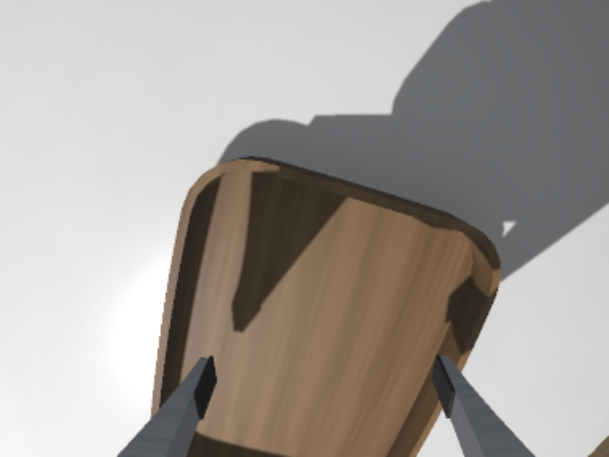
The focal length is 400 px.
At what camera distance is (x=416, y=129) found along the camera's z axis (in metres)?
0.13

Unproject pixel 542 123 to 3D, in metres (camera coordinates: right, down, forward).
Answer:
(0.088, -0.040, 0.127)

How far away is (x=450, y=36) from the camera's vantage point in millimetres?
121

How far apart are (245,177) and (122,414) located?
0.12m

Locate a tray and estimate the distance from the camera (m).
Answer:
[315, 329], 0.142 m

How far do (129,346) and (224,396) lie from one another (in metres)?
0.04

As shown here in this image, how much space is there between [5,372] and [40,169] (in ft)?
0.36

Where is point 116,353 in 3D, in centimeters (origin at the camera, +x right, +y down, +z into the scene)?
(-7.9, 5.1, 14.9)

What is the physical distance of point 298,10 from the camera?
120mm

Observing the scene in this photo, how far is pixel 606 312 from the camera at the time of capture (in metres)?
0.14

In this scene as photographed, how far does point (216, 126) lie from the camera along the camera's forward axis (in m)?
0.13

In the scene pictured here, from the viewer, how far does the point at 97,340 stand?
0.486 ft

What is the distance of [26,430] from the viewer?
163mm

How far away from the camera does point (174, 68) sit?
0.410 ft
